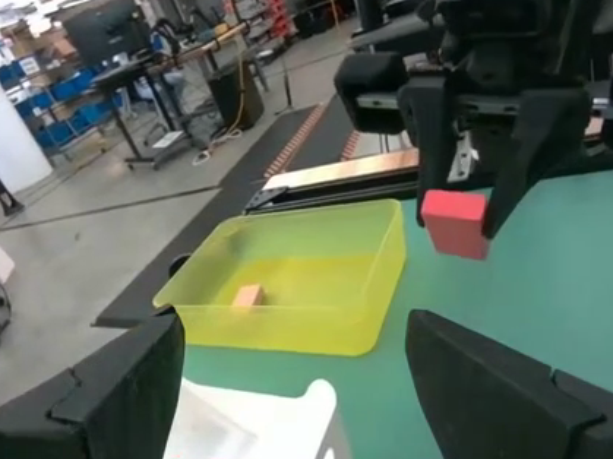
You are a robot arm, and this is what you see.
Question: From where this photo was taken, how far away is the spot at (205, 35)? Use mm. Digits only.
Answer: 4626

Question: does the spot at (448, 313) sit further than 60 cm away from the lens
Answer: No

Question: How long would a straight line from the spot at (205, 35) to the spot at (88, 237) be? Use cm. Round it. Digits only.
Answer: 236

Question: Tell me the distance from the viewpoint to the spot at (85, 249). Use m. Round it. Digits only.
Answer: 3.34

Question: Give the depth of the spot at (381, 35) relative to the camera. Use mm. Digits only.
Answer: 1045

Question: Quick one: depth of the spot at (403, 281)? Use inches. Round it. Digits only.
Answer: 21

